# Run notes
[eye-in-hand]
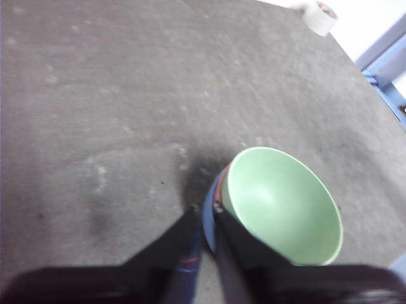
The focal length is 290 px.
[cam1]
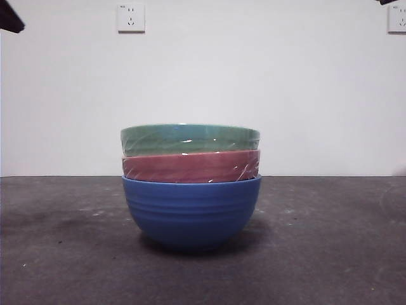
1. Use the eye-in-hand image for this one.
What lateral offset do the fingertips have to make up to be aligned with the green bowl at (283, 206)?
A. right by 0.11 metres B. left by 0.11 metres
A. right by 0.11 metres
